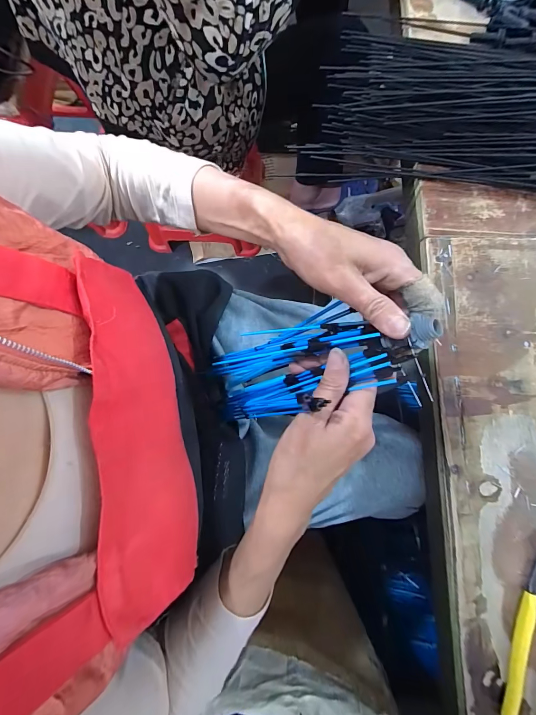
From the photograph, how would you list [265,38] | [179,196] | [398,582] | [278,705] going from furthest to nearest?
[398,582] > [265,38] > [278,705] > [179,196]

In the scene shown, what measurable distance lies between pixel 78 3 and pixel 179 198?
398mm

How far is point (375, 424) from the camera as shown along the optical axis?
18.09 inches

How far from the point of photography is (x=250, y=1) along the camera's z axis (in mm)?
365

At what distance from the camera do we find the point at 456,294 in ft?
1.181

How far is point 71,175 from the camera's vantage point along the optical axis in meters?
0.250

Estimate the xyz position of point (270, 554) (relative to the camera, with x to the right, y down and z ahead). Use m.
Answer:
(0.002, 0.145, 0.260)

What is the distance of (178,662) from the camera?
0.292 metres

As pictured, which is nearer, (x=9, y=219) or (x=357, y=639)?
(x=9, y=219)

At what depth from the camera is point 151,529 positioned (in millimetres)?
220

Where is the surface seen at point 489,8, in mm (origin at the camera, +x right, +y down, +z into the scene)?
(288, -455, 383)

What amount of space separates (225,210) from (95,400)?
17.8 cm

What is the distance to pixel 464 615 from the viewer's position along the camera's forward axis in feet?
1.078

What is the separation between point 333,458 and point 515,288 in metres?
0.299

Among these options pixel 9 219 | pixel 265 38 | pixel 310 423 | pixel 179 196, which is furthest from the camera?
pixel 265 38

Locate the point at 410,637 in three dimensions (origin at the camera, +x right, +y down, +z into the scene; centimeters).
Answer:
(31.5, 60.6, 78.3)

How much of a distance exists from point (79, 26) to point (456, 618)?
855 mm

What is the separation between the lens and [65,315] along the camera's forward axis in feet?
0.649

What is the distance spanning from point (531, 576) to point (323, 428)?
27.6 cm

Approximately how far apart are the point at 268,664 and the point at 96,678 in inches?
10.41

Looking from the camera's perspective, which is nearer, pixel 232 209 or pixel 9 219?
pixel 9 219

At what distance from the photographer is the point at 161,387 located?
0.249m

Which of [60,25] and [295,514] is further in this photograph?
[60,25]
